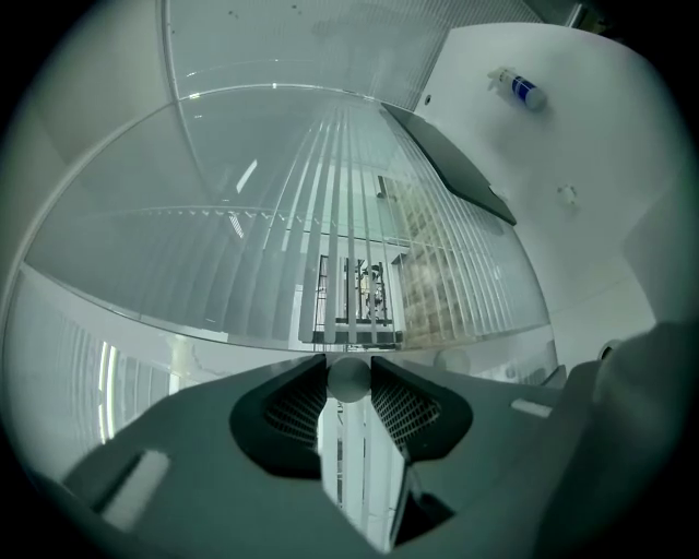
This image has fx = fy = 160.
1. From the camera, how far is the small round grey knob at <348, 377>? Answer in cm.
9.5 centimeters
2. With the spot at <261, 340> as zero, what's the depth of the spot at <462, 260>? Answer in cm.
9.5 centimeters
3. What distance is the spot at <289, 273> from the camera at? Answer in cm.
16.3 centimeters
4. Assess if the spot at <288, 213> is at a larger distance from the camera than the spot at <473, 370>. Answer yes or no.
yes
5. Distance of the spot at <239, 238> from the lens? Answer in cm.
16.7 centimeters
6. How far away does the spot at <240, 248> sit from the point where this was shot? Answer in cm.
16.3 centimeters
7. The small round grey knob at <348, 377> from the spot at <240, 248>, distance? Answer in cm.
16.7 centimeters
